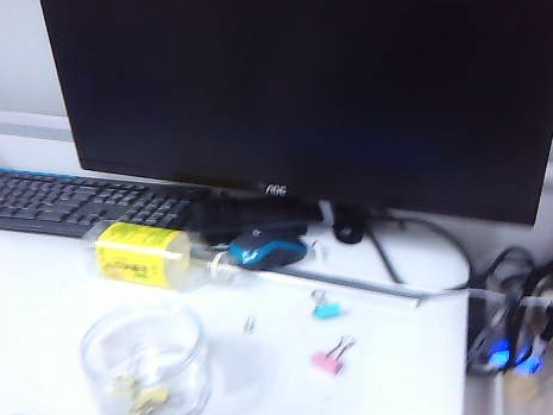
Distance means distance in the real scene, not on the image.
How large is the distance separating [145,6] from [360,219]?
0.348 m

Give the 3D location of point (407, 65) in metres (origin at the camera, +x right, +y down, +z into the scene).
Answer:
(0.121, -0.130, 0.499)

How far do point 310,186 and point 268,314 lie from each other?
5.84 inches

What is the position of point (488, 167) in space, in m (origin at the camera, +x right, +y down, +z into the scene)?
(0.204, -0.039, 0.517)

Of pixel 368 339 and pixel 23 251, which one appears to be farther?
pixel 23 251

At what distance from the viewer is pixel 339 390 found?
470 millimetres

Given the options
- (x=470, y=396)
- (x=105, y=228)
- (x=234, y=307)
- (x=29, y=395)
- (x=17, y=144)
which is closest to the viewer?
(x=29, y=395)

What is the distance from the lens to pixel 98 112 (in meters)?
0.657

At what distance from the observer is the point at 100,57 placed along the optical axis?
0.617 meters

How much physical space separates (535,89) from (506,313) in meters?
0.233

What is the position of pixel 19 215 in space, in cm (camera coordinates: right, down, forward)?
(-33.8, 1.1, 72.6)

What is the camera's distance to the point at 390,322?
543 mm

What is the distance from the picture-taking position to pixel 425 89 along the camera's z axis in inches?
19.81

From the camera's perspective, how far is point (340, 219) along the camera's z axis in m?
0.687

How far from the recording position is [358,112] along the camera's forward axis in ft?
1.763

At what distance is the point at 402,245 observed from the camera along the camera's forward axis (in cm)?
66.3

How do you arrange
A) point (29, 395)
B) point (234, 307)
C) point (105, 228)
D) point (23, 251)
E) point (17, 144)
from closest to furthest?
point (29, 395), point (234, 307), point (105, 228), point (23, 251), point (17, 144)

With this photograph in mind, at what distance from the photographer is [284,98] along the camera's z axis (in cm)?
55.9

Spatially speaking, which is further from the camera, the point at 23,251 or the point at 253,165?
the point at 23,251

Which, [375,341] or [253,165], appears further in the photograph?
[253,165]

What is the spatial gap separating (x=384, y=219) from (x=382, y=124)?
0.617 feet

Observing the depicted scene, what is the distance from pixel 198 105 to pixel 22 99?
0.374 metres

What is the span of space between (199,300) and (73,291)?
0.146 metres
